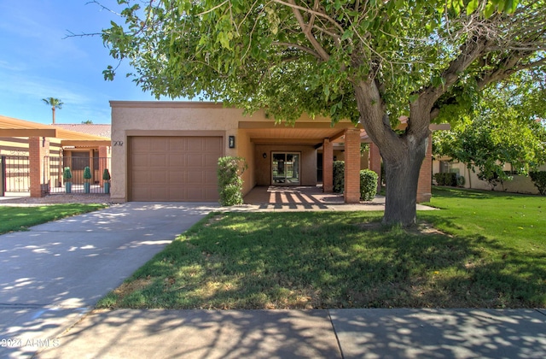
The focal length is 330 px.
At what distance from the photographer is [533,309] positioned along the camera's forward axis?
3670 millimetres

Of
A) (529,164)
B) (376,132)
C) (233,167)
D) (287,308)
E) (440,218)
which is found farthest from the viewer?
(529,164)

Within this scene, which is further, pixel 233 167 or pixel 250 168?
pixel 250 168

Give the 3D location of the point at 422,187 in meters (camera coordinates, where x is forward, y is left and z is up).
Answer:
(13.12, -6.03, -0.33)

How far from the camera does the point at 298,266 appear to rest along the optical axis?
16.1 feet

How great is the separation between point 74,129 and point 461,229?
31.5m

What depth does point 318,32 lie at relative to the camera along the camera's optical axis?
6004 millimetres

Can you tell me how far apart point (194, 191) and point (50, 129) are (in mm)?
8173

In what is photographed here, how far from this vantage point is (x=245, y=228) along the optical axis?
24.5 feet

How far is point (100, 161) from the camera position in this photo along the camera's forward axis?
22.2 meters

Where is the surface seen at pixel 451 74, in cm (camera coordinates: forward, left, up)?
(639, -350, 205)

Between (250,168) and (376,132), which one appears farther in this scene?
(250,168)

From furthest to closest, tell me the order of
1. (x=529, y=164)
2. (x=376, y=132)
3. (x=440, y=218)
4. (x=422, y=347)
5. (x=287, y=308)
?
(x=529, y=164), (x=440, y=218), (x=376, y=132), (x=287, y=308), (x=422, y=347)

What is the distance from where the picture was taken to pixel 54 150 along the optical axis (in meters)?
21.8

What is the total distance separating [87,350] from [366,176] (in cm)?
1173

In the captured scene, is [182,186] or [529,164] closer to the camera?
[182,186]

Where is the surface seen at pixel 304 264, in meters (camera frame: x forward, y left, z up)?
(4.97, -0.48, -1.30)

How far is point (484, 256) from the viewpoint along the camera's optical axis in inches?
209

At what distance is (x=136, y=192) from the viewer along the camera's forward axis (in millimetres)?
12781

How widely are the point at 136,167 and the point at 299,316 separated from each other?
36.1ft

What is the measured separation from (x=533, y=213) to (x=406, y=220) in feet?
20.2

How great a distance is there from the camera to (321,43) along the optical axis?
6.21 meters

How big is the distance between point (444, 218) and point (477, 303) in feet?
17.2
